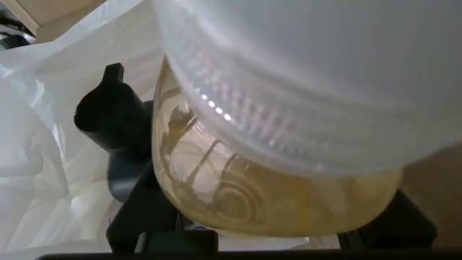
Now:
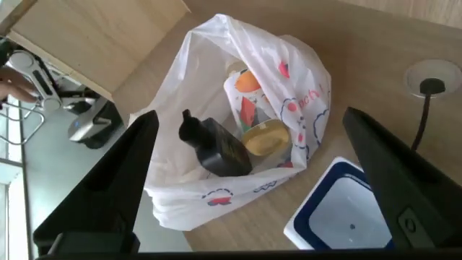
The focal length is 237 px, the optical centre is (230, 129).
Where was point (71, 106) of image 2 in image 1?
[3, 36]
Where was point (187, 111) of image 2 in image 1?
[117, 68]
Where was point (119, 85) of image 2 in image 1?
[57, 20]
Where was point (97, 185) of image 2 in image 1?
on the gripper
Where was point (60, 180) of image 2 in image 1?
out of view
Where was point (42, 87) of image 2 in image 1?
out of view
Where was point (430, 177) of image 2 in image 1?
on the gripper
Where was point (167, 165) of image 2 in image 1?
[54, 161]
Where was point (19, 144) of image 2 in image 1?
out of view
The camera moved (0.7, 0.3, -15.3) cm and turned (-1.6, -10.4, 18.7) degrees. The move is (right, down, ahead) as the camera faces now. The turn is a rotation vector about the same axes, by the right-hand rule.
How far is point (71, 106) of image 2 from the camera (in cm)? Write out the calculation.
Match in image 1: (3, 36)
Lens distortion: small
Corrected for the turn = (3, 36) rotated by (1.6, 10.4, -18.7) degrees = (57, 103)
Shift in x = 57 - 71 = -14 px
Pixels from centre = 57 - 230 = -173 px
Depth = (focal length * move right - pixels from centre * move ahead) / shift = (237 * 0.7 - (-173) * (-15.3)) / (-14) = (165.9 - 2646.9) / (-14) = -2481 / (-14) = 177.2 cm
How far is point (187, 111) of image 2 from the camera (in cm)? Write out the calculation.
Match in image 1: (117, 68)
Lens distortion: small
Corrected for the turn = (117, 68) rotated by (1.6, 10.4, -18.7) degrees = (152, 96)
Shift in x = 152 - 187 = -35 px
Pixels from centre = 152 - 230 = -78 px
Depth = (focal length * move right - pixels from centre * move ahead) / shift = (237 * 0.7 - (-78) * (-15.3)) / (-35) = (165.9 - 1193.4) / (-35) = -1027.5 / (-35) = 29.4 cm
